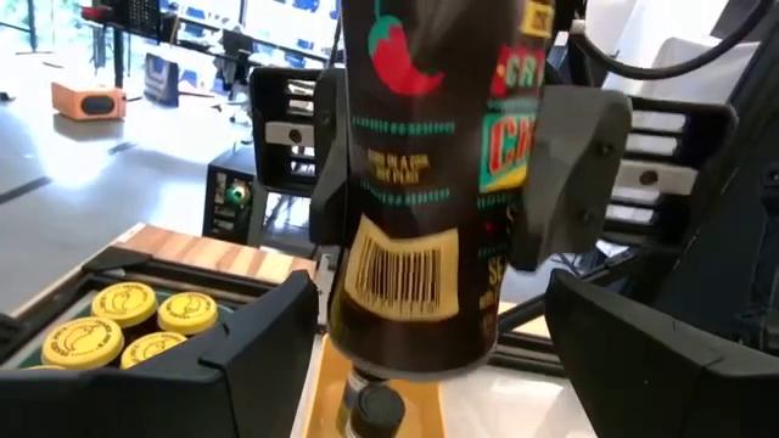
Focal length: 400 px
Would shifting the gripper slightly leftward, as seen by the camera, bring it nearer to the yellow-lidded jar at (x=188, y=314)?
Answer:
yes
If something struck the yellow plastic lid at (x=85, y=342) on its left as seen in the photo, would the yellow plastic lid move toward the middle or the edge of the frame?
Answer:
the middle
Turned upside down by a half turn, would the image show the yellow-lidded jar in its left half?
Answer:
no
With 12 o'clock as straight ahead, which is closer to the direction of the yellow plastic lid for a viewer at the camera looking where it looks: 3 o'clock or 9 o'clock?
Answer:
9 o'clock
